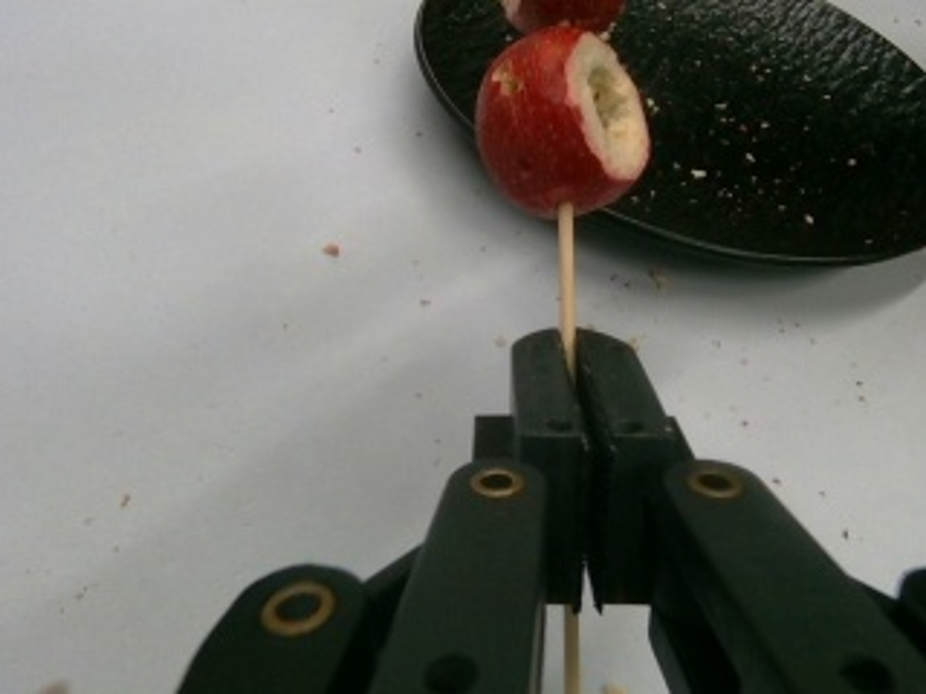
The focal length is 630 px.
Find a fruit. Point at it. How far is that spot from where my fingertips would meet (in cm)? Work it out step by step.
Where the fingertips would meet: at (558, 383), depth ≈ 11.2 cm
Fruit: at (562, 137), depth ≈ 8.2 cm
Forward = object depth − fingertip depth = 8.2 − 11.2 = -3.0 cm
Right of the fingertips ≈ -0.2 cm
Down from the fingertips ≈ -3.4 cm
Total distance = √(forward² + right² + down²) = √((-3.0)² + (-0.2)² + (-3.4)²) = 4.5 cm
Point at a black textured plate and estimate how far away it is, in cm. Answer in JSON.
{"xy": [814, 169], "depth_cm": 22.3}
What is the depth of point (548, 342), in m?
0.108
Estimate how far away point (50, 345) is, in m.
0.149
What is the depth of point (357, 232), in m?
0.186
